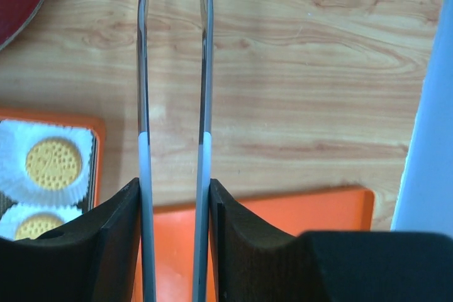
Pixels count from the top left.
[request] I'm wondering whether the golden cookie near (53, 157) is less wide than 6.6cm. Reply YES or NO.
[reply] YES
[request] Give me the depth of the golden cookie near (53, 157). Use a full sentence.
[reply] The estimated depth of the golden cookie near (53, 157) from the camera is 249mm.
